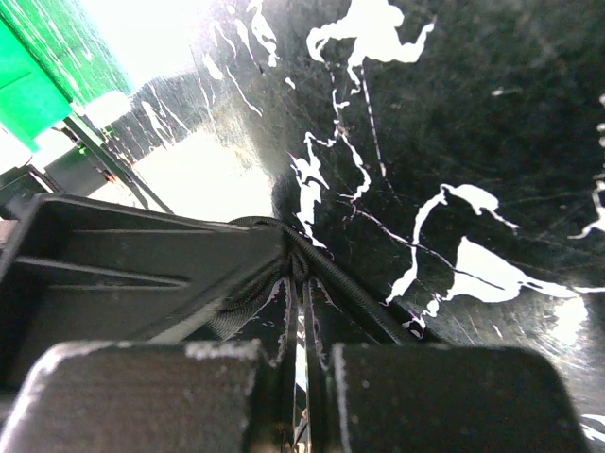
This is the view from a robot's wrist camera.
> What's the distance between the spot at 229,262 and the spot at 187,210 (cm)? Round it.
roughly 18 cm
> Of the spot at 153,166 and the spot at 198,27, which has the smaller depth?
Should be the spot at 198,27.
> How much farther off is the spot at 229,262 than the spot at 345,163 (cm)? Round it.
Approximately 4 cm.
> In this image, is the spot at 84,173 over 98 cm away from the camera?
no
